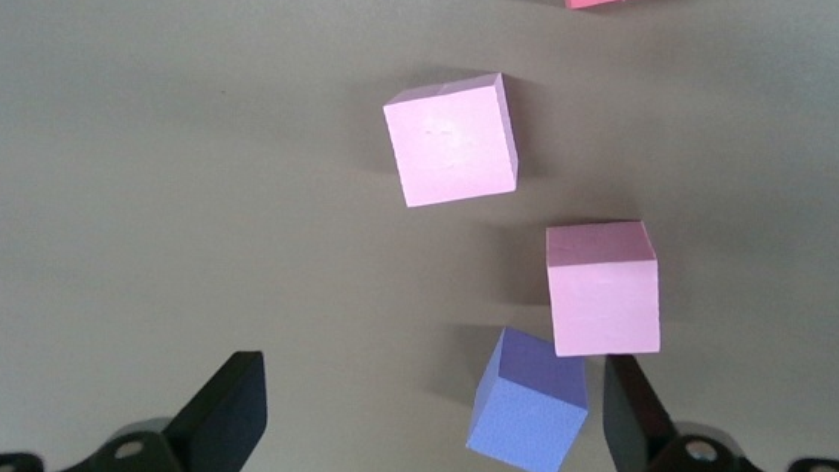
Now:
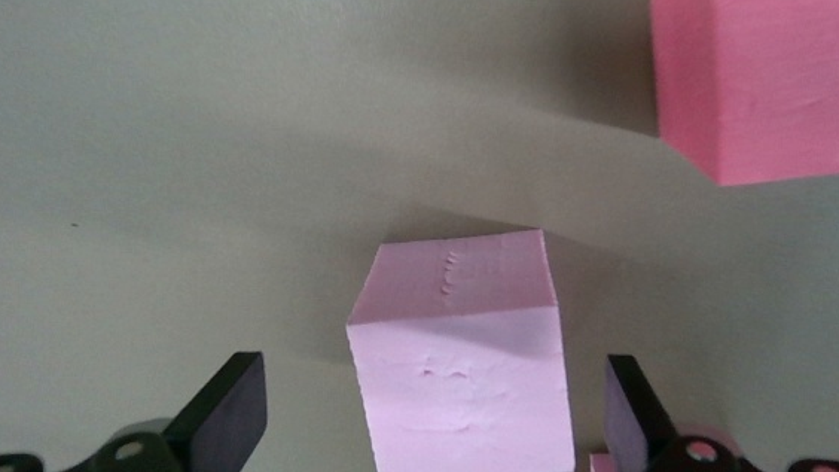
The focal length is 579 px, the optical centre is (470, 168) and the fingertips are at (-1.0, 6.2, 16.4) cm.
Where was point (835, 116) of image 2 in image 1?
out of view
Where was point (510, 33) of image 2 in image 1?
out of view
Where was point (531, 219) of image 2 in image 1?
[494, 65]
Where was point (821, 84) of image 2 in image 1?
out of view
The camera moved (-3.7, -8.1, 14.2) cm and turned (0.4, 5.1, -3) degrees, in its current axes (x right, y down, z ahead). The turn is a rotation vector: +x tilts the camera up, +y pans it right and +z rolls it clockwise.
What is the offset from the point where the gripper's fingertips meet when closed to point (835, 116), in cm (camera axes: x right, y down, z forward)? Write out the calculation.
Match in image 1: out of view, so can't triangulate
Depth ~ 14.7 cm
Right of the camera = (x - centre x) * depth / focal length = (835 - 470) * 14.7 / 579 = 9.3 cm
Down from the camera = (y - centre y) * depth / focal length = (116 - 168) * 14.7 / 579 = -1.3 cm
Offset = (right, down, depth) - fingertips = (9.3, -1.3, 14.7) - (-1.0, 6.2, 16.4) = (10.3, -7.5, -1.7) cm
Between the fingers? no
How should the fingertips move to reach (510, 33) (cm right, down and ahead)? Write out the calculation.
Match in image 1: out of view, so can't triangulate
Depth ~ 20.2 cm
Right of the camera = (x - centre x) * depth / focal length = (510 - 470) * 20.2 / 579 = 1.4 cm
Down from the camera = (y - centre y) * depth / focal length = (33 - 168) * 20.2 / 579 = -4.7 cm
Offset = (right, down, depth) - fingertips = (1.4, -4.7, 20.2) - (-1.0, 6.2, 16.4) = (2.4, -10.9, 3.8) cm
Between the fingers? no
